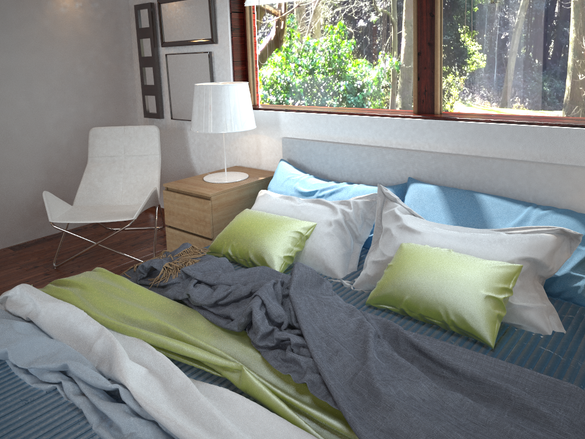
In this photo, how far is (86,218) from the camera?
124 inches

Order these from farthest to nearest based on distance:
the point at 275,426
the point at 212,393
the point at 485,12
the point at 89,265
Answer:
1. the point at 89,265
2. the point at 485,12
3. the point at 212,393
4. the point at 275,426

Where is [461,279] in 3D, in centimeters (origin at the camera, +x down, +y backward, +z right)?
(20, -179, 57)

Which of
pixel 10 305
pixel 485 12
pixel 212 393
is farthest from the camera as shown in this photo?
pixel 485 12

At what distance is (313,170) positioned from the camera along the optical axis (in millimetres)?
3049

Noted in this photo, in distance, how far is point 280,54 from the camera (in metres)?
3.20

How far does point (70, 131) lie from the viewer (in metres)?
3.78

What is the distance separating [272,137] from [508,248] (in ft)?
5.76

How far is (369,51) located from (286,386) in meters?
1.96

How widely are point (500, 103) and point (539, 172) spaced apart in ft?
1.31

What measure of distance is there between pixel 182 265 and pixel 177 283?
0.14 meters

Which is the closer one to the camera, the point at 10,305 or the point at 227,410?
the point at 227,410

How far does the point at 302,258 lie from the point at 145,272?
2.25 ft

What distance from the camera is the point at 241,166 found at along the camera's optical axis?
3.51 m

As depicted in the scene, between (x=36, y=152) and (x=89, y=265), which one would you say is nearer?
(x=89, y=265)

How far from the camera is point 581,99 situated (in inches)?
86.0

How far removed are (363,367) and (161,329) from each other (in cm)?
72

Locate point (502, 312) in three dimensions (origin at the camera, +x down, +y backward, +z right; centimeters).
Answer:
(30, -174, 69)

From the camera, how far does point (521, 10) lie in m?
2.22

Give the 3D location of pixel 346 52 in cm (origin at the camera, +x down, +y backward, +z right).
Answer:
(-97, -288, 32)

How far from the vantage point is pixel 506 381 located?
4.56 ft

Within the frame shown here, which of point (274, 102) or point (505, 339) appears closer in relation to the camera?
point (505, 339)

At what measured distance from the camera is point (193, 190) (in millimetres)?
2903
